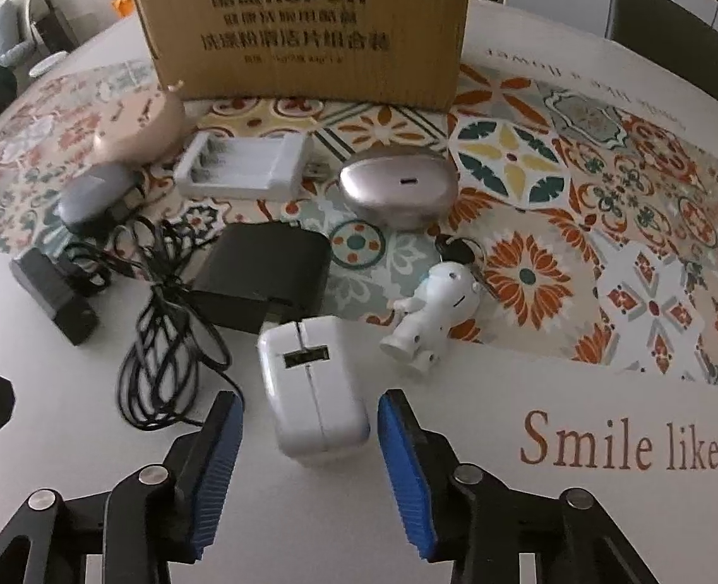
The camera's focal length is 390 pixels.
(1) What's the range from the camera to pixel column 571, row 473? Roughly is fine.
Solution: 14 centimetres
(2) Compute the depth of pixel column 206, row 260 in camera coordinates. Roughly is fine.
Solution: 16 centimetres
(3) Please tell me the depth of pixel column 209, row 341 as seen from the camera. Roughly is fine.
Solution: 17 centimetres
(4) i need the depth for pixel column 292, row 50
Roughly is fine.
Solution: 23 centimetres
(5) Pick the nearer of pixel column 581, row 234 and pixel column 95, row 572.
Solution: pixel column 95, row 572
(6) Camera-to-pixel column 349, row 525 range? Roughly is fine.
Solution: 13 centimetres
